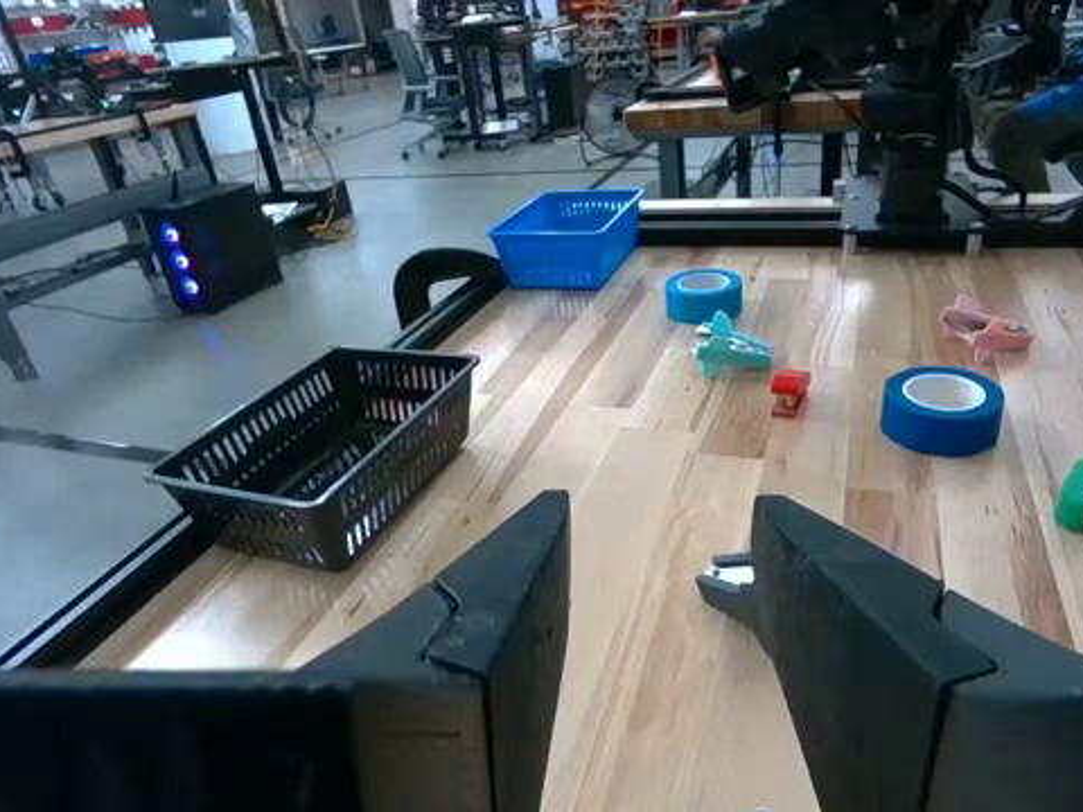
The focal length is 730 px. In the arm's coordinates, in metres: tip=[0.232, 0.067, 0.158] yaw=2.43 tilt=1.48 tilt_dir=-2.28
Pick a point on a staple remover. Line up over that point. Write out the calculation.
Staple remover: pixel (725, 580)
Spot straight below the gripper: below the image
Offset right in the image ≈ 0.030 m
Offset up in the image ≈ 0.162 m
Image right, in the arm's axes = (cos(yaw), sin(yaw)) = (cos(2.43), sin(2.43)) = (-0.757, 0.653)
Image up, in the arm's axes = (-sin(yaw), cos(yaw)) = (-0.653, -0.757)
Move = offset right * image right + offset up * image up = 0.030 * (-0.757, 0.653) + 0.162 * (-0.653, -0.757) = (-0.128, -0.103) m
New position = tip + move = (0.232, 0.067) + (-0.128, -0.103) = (0.104, -0.036) m
Length of the move = sqrt((-0.128)^2 + (-0.103)^2) = 0.164 m
Lined up already (within 0.02 m)? 0.164 >= 0.02, so no
